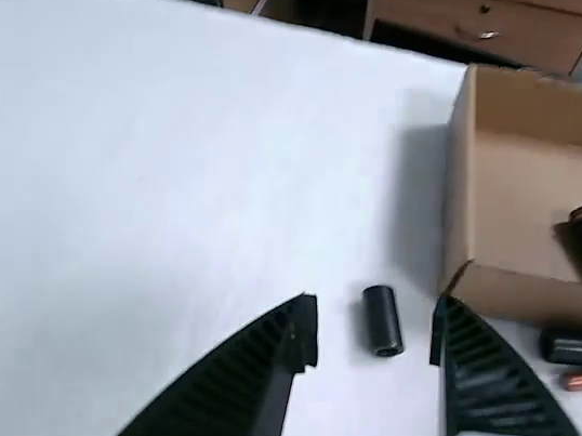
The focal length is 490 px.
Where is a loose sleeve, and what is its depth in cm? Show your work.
Location: (381, 320)
Endpoints: (367, 323), (398, 318)
Size in pixels = sqrt((398 - 367)^2 + (323 - 318)^2) = 31 px
Physical size: about 1.6 cm
Distance = focal length * physical size / size in pixels = 490 * 1.6 / 31 = 25.3 cm
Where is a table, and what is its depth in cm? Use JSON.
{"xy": [160, 130], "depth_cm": 33.3}
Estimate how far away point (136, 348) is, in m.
0.243
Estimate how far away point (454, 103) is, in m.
0.352
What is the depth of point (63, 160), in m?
0.309
